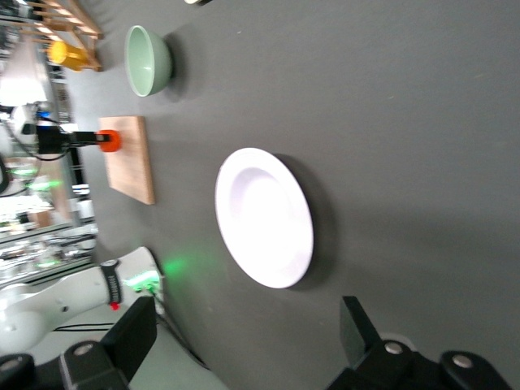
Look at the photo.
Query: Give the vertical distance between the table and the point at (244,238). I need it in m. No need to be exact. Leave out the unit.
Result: 0.02
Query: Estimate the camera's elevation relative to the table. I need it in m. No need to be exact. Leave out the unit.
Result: 0.33
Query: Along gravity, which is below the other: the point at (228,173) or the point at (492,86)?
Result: point at (492,86)
